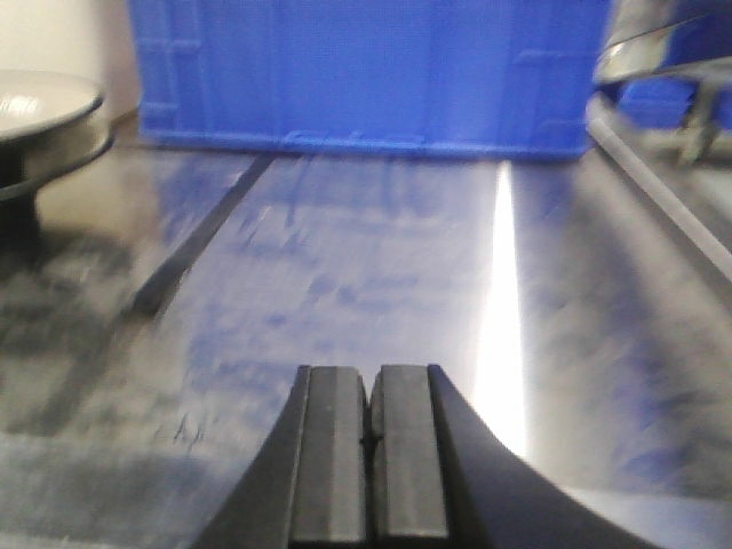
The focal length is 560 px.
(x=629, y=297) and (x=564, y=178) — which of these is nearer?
(x=629, y=297)

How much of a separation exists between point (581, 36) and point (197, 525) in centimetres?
45.0

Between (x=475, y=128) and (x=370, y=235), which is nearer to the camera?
(x=370, y=235)

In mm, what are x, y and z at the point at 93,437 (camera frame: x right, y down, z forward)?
(-99, 66, 209)

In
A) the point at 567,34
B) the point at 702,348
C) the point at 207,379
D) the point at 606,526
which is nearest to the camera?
the point at 606,526

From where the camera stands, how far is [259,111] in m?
0.514

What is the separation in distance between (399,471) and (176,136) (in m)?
0.503

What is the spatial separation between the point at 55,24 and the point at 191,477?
479mm

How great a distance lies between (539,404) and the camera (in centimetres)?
22.9

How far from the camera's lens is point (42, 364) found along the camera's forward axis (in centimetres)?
24.6

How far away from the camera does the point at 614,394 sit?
0.773 feet

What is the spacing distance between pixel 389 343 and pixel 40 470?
144 mm

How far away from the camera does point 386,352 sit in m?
0.258

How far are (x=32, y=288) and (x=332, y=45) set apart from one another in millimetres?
307

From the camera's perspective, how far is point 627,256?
0.351 meters

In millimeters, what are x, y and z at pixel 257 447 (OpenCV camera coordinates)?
(-38, 69, 205)

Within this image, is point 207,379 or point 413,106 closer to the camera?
point 207,379

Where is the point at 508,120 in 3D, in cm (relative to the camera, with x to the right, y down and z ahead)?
(12.7, -11.9, 49.8)

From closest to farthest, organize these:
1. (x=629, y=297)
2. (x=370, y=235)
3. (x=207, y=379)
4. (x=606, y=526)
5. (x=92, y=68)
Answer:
(x=606, y=526) < (x=207, y=379) < (x=629, y=297) < (x=370, y=235) < (x=92, y=68)

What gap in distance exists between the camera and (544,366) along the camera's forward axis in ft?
0.823

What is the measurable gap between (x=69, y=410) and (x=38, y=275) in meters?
0.123

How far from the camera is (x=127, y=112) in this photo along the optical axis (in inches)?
23.93

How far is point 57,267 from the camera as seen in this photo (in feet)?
1.052
